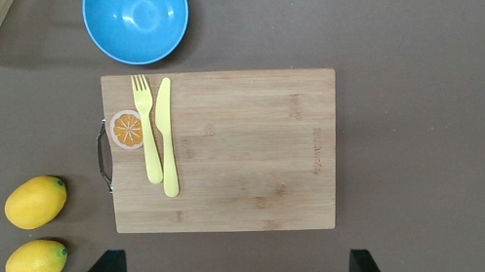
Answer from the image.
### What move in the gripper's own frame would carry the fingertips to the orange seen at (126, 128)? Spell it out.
Eighteen centimetres left, one centimetre up, thirty-eight centimetres forward

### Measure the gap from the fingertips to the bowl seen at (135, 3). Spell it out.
Forty-four centimetres

